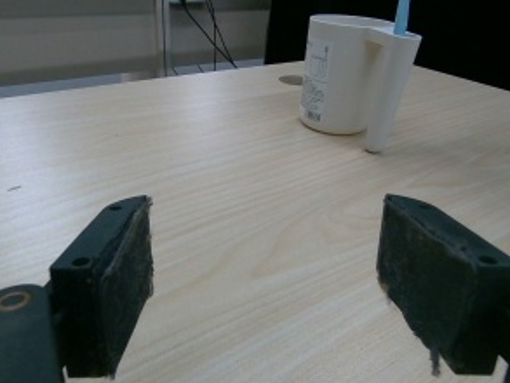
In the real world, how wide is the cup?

About 9.0 cm

